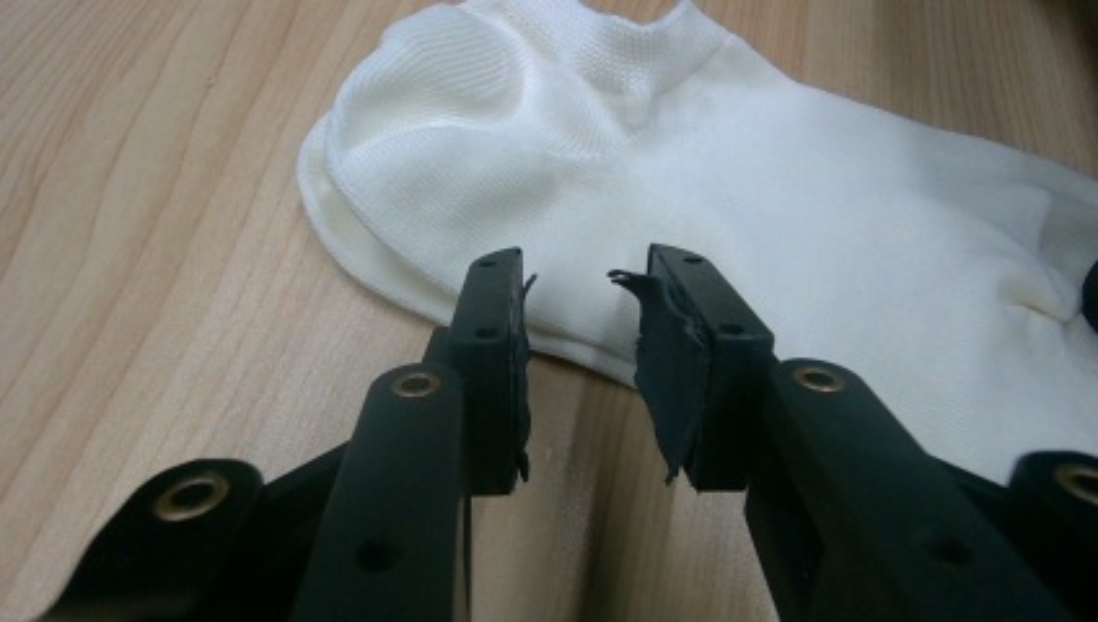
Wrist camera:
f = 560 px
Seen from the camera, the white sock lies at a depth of 112 mm.
